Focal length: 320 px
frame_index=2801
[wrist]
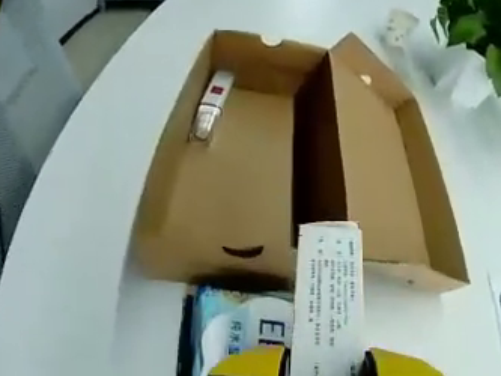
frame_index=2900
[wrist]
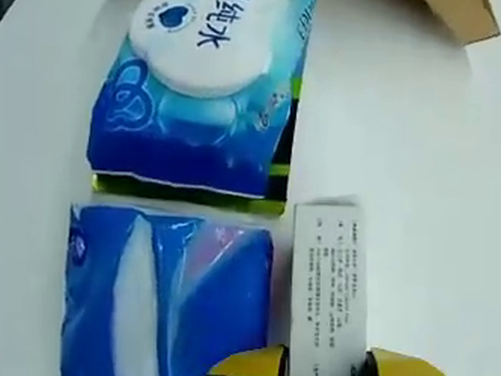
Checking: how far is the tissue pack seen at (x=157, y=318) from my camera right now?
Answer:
4.3 inches
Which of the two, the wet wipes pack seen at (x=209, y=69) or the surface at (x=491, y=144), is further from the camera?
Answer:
the surface at (x=491, y=144)
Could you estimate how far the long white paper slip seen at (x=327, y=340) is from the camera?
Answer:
3.9 inches
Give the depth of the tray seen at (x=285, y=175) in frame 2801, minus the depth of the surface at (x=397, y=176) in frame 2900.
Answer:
6.6 inches
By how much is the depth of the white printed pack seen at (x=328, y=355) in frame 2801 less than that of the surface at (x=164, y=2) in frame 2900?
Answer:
1.5 inches
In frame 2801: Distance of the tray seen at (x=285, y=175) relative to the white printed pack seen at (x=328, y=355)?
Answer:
10.6 inches
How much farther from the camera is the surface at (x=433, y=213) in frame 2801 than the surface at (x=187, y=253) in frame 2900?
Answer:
8.0 inches
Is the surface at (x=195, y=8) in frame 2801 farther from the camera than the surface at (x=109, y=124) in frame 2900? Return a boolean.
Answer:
true
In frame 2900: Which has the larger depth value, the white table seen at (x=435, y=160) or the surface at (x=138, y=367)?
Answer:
the white table seen at (x=435, y=160)
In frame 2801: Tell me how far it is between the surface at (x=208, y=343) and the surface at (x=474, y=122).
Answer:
24.6 inches
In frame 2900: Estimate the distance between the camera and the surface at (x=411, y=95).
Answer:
8.2 inches
